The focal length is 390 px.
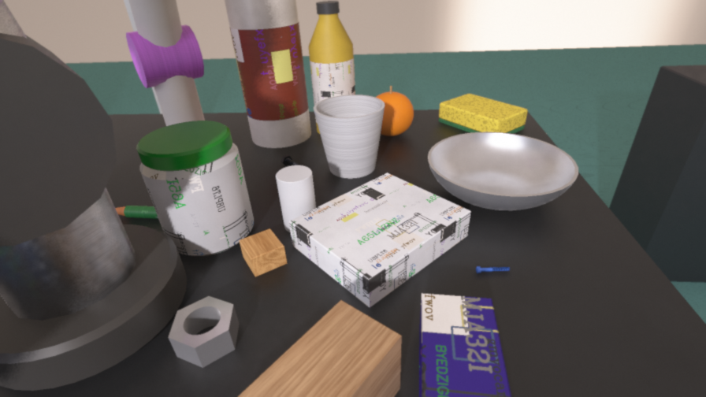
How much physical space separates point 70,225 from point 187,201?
88 millimetres

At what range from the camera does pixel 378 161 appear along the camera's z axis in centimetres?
49.4

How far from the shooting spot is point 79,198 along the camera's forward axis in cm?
21.5

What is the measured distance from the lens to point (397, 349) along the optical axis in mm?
211

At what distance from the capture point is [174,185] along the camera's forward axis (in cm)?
30.5

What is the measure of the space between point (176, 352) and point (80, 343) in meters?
0.055

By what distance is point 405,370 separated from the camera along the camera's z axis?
246 mm

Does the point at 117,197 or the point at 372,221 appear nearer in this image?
the point at 372,221

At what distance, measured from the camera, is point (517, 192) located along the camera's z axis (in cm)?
40.9

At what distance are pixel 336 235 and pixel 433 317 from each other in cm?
11.4

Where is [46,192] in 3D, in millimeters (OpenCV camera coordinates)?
(-161, -3, 204)

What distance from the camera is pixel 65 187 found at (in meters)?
0.209

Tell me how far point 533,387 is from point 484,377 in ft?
0.180

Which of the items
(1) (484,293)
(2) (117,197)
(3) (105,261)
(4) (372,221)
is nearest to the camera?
(3) (105,261)

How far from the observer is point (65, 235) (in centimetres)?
23.3

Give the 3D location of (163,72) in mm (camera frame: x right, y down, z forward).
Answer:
(-215, -142, 439)

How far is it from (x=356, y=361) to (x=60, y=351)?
18.1 centimetres

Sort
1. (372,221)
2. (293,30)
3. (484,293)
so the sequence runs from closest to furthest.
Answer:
(484,293), (372,221), (293,30)

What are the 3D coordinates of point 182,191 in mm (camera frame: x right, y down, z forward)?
(-136, -6, 308)

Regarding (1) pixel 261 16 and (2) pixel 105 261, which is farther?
(1) pixel 261 16

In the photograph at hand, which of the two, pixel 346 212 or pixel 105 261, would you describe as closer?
pixel 105 261

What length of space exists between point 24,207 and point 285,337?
170mm

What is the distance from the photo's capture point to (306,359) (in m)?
0.199
